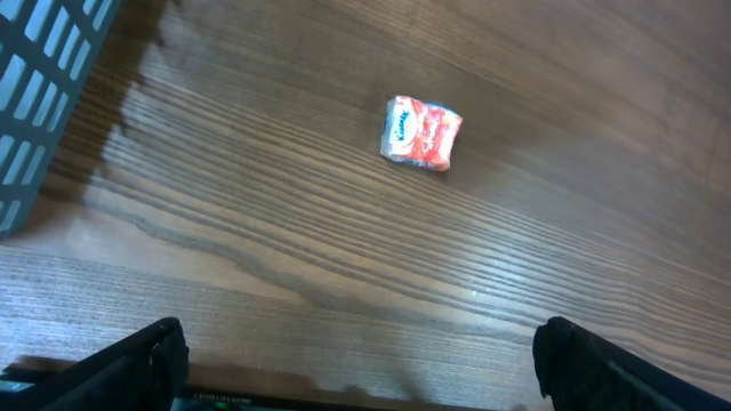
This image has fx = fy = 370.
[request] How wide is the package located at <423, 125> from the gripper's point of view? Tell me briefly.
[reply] Something like 6.6 cm.
